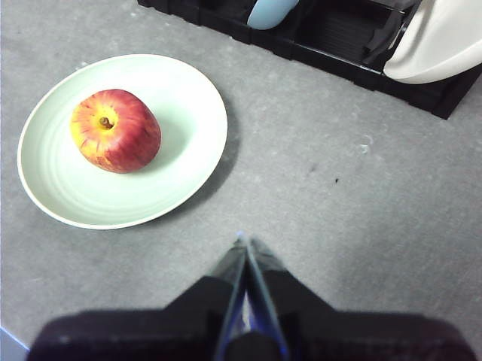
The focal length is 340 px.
Out of the plate @ 173,162 and the apple @ 115,130, which is larger in reality?
plate
Should the apple @ 115,130 be moved right or left so that it lands in the horizontal middle of the photo?
right
